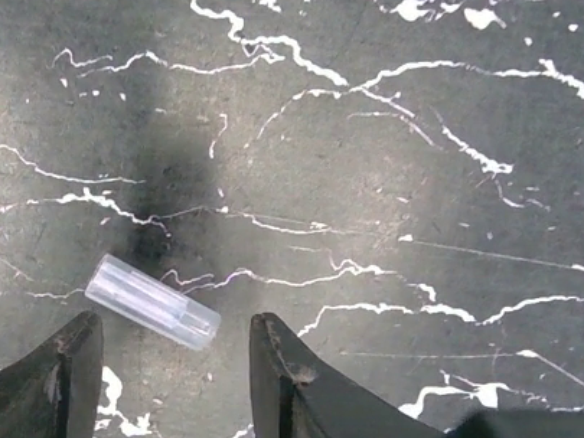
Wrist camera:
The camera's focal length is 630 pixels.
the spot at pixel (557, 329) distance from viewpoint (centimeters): 22.6
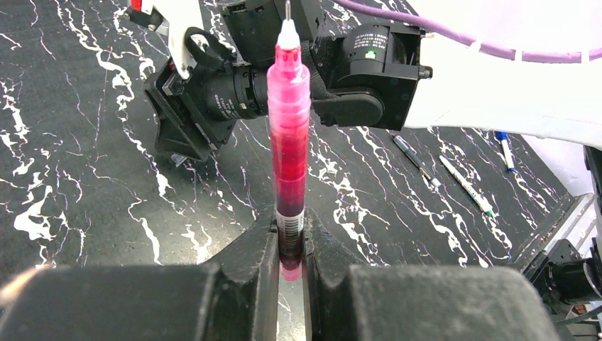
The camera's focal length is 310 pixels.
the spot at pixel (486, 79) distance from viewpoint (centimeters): 21.9
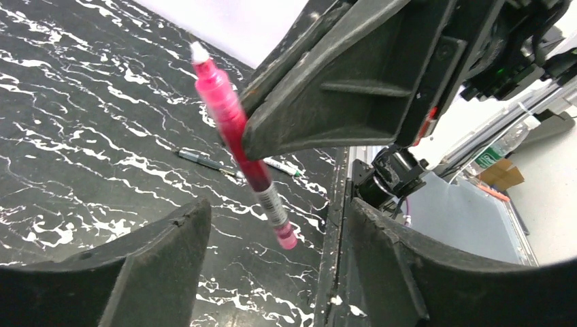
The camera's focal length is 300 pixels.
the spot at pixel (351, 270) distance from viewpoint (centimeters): 47.2
